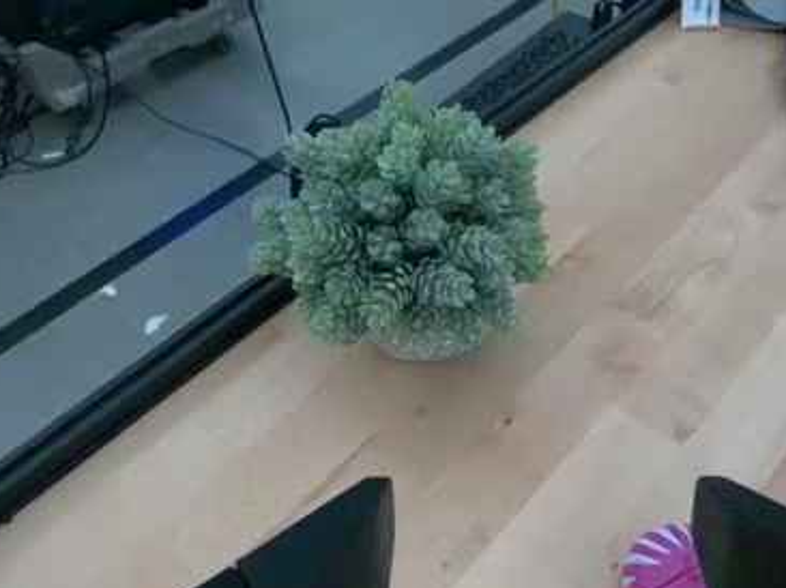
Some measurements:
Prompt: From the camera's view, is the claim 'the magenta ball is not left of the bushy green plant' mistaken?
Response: no

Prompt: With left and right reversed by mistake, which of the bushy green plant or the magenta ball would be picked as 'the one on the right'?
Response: the bushy green plant

